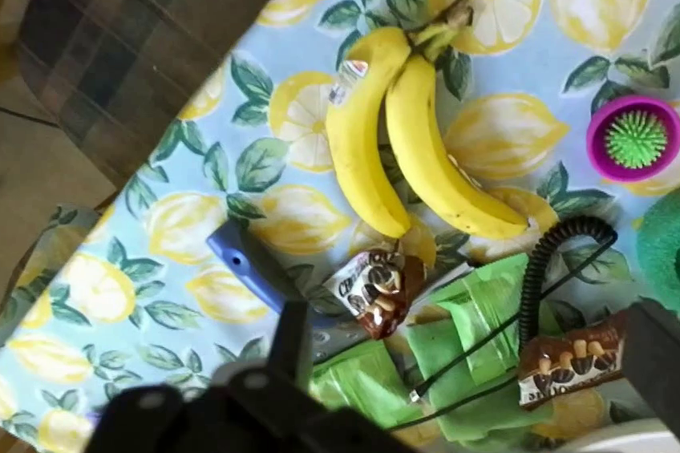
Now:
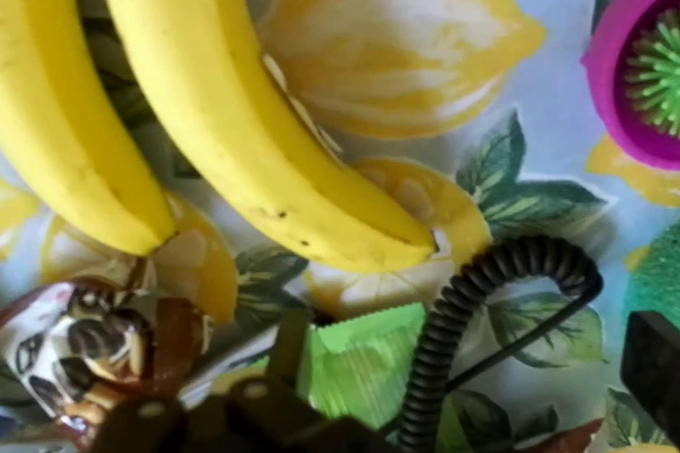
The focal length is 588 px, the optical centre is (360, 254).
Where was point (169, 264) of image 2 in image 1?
[405, 242]
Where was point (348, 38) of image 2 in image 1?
[481, 138]
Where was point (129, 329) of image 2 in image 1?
[393, 270]
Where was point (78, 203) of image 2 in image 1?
[376, 218]
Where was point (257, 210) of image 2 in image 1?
[447, 214]
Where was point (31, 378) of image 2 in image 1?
[349, 296]
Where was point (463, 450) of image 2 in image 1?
[558, 334]
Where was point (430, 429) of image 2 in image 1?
[534, 319]
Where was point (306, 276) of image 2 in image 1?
[468, 244]
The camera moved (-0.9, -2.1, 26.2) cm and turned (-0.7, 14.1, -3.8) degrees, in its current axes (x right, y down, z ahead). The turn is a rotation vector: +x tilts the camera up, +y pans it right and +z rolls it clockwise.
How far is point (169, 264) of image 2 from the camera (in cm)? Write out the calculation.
Same point in image 1: (405, 242)
Lens distortion: small
Corrected for the turn = (405, 242) rotated by (0.7, -14.1, 3.8) degrees = (260, 233)
Shift in x = 260 - 169 = 91 px
Pixels from centre = 260 - 360 = -100 px
Depth = (focal length · move right - pixels from centre · move ahead) / shift = (588 · (-0.9) - (-100) · 26.2) / 91 = (-529.2 - (-2620)) / 91 = 2090.8 / 91 = 23.0 cm
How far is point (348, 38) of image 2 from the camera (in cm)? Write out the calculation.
Same point in image 1: (481, 138)
Lens distortion: small
Corrected for the turn = (481, 138) rotated by (0.7, -14.1, 3.8) degrees = (342, 136)
Shift in y = 136 - 38 = 98 px
Pixels from centre = 136 - 254 = -118 px
Depth = (focal length · move down - pixels from centre · move ahead) / shift = (588 · (-2.1) - (-118) · 26.2) / 98 = (-1234.8 - (-3091.6)) / 98 = 1856.8 / 98 = 18.9 cm
